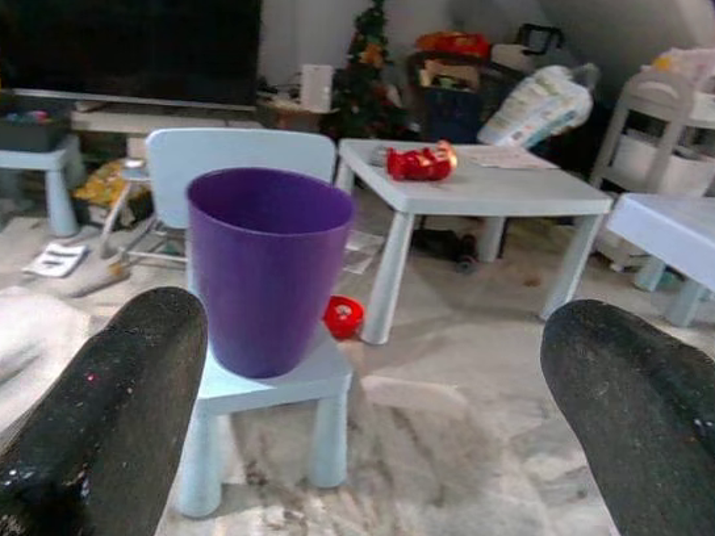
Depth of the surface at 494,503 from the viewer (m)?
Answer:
1.111 m
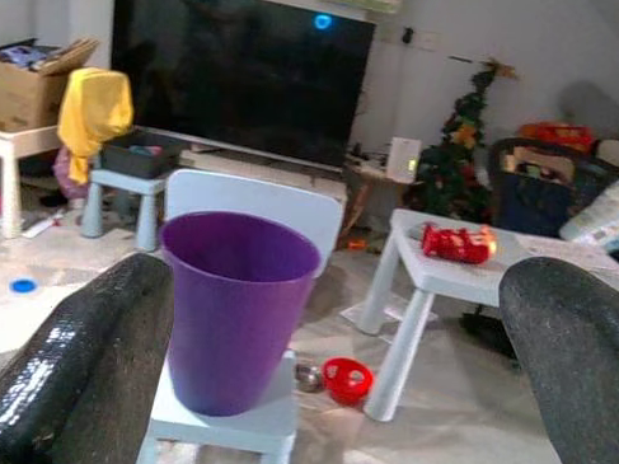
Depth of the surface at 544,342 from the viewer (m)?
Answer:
0.087 m
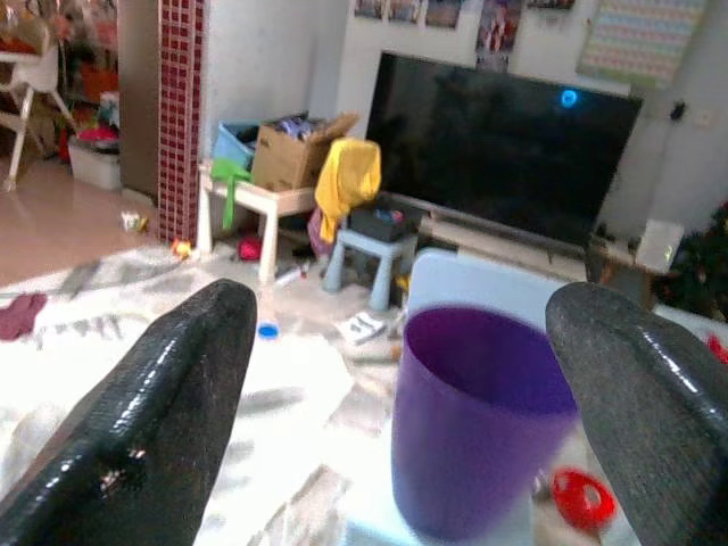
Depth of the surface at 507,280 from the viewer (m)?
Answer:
0.841 m
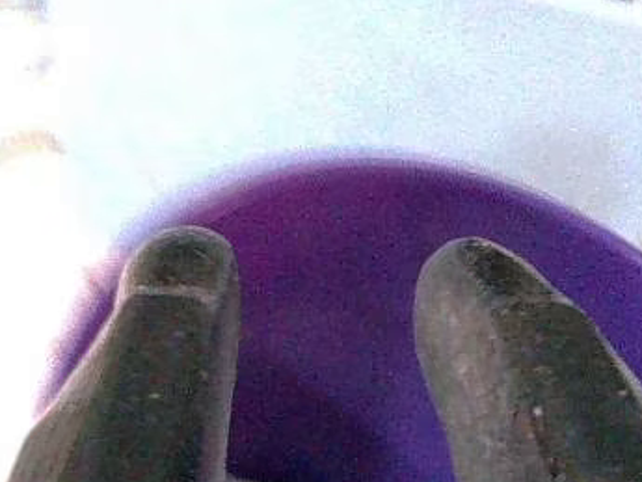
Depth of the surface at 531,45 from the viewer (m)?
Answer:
0.381 m
